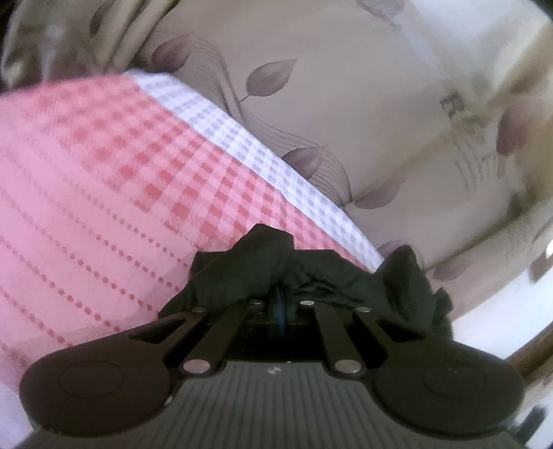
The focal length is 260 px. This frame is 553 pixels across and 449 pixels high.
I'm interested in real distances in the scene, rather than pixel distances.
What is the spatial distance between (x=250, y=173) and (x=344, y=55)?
0.815 feet

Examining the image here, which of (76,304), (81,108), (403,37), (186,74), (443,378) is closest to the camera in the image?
(443,378)

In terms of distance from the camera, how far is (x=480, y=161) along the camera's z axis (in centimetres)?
33.2

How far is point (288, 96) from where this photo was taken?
367mm

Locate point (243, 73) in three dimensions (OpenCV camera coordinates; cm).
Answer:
(-4.9, -24.5, 36.1)

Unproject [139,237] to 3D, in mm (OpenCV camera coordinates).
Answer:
(-79, 8, 136)

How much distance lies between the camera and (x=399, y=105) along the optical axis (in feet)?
1.129

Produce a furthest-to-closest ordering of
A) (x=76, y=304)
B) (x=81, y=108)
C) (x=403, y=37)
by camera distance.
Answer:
(x=403, y=37) > (x=81, y=108) > (x=76, y=304)

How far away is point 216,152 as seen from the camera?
0.268 meters

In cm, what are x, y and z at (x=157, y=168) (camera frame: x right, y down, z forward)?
(-9.2, -4.4, 18.4)

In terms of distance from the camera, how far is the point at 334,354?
62 mm

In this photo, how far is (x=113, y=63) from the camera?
0.318 m

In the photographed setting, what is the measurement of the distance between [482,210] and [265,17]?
1.718 ft

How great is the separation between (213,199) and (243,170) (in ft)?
0.276

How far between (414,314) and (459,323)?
0.547m

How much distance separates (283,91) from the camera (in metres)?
0.364

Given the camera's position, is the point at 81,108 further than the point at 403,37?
No

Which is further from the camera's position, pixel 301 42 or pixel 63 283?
pixel 301 42

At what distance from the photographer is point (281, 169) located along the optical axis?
0.368 meters

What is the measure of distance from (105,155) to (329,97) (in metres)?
0.334

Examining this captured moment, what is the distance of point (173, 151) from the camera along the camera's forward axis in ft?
0.699

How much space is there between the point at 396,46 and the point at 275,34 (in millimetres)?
195

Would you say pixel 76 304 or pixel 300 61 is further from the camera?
pixel 300 61
